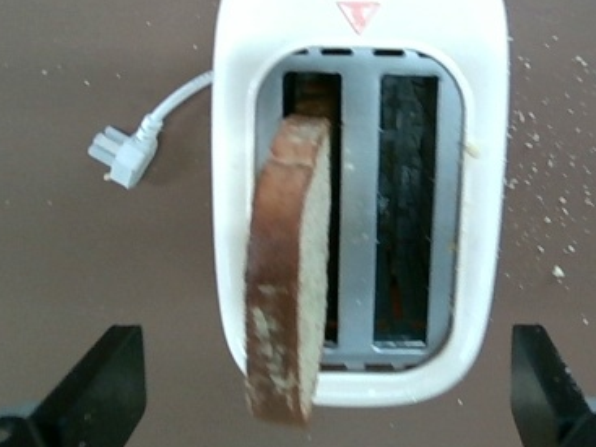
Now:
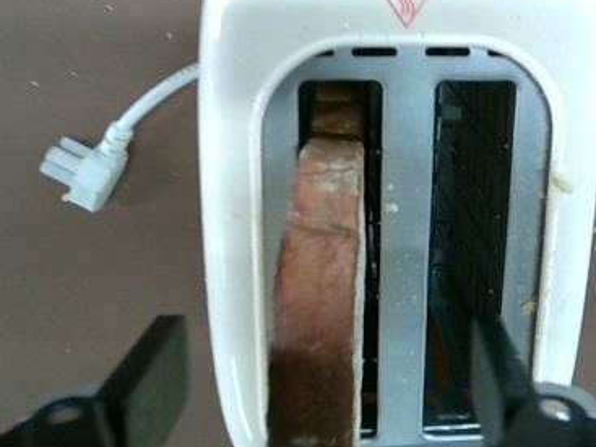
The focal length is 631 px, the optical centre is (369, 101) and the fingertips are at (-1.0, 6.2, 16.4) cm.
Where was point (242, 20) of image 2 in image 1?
[243, 26]
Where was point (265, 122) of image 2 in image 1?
[258, 101]
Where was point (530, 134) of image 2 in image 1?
[449, 115]
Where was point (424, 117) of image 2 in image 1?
[372, 100]
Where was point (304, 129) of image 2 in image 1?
[288, 108]
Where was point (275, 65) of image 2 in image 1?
[265, 59]
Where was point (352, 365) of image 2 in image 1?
[299, 241]
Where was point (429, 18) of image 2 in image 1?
[374, 29]
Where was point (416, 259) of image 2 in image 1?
[366, 206]
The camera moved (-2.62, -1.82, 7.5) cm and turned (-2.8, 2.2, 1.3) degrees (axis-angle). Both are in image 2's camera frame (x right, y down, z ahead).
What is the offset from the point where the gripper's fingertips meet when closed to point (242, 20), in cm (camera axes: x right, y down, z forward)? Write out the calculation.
Match in image 1: (243, 26)
Lens distortion: small
Without the rotation = (243, 26) rotated by (2.8, -2.2, -1.3) degrees = (215, -3)
Disparity in x = 215 - 242 = -27 px
Pixels from centre = 215 - 369 = -154 px
Depth = (focal length * move right - pixels from centre * move ahead) / disparity = (631 * (-2.62) - (-154) * 7.5) / (-27) = (-1653.22 - (-1155)) / (-27) = -498.22 / (-27) = 18.5 cm
Right of the camera = (x - centre x) * depth / focal length = (242 - 369) * 18.5 / 631 = -3.7 cm
Down from the camera = (y - centre y) * depth / focal length = (20 - 101) * 18.5 / 631 = -2.4 cm
From the fingertips = (right, down, depth) - fingertips = (-3.7, -2.4, 18.5) - (-1.0, 6.2, 16.4) = (-2.7, -8.6, 2.1) cm
If I closed now, would that point be between the fingertips? no
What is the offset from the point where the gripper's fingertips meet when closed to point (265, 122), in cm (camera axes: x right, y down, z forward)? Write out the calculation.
Match in image 1: (258, 101)
Lens distortion: small
Without the rotation = (258, 101) rotated by (2.8, -2.2, -1.3) degrees = (232, 73)
Disparity in y = 73 - 122 = -49 px
Pixels from centre = 73 - 101 = -28 px
Depth = (focal length * move down - pixels from centre * move ahead) / disparity = (631 * (-1.82) - (-28) * 7.5) / (-49) = (-1148.42 - (-210)) / (-49) = -938.42 / (-49) = 19.2 cm
Right of the camera = (x - centre x) * depth / focal length = (265 - 369) * 19.2 / 631 = -3.2 cm
Down from the camera = (y - centre y) * depth / focal length = (122 - 101) * 19.2 / 631 = 0.6 cm
From the fingertips = (right, down, depth) - fingertips = (-3.2, 0.6, 19.2) - (-1.0, 6.2, 16.4) = (-2.2, -5.6, 2.8) cm
If I closed now, would that point be between the fingertips? no
